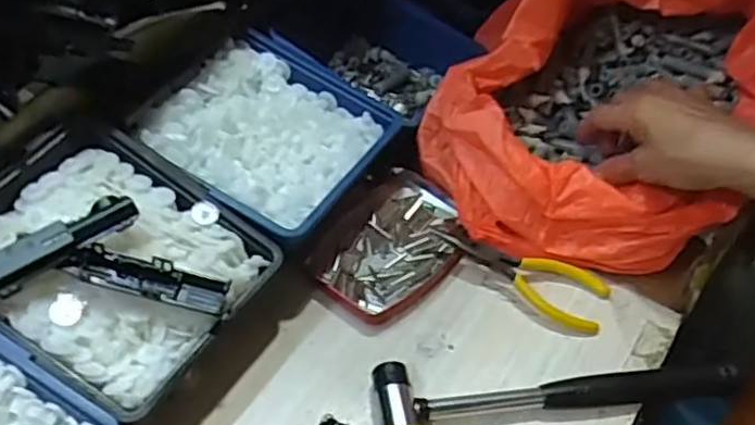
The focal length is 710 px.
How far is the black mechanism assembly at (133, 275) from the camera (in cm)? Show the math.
Edge pixels: (69, 255), (227, 298)
True size ≈ 9.2 cm
Size in the image = √((227 - 69)² + (298 - 255)²) = 164 px
Distance = focal length · true size / size in the image = 710 · 9.2 / 164 = 39.8 cm
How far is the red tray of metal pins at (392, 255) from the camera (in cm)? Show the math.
Edge pixels: (334, 299), (447, 199)
True size ≈ 10.5 cm
Size in the image = √((447 - 334)² + (299 - 199)²) = 151 px
Distance = focal length · true size / size in the image = 710 · 10.5 / 151 = 49.4 cm
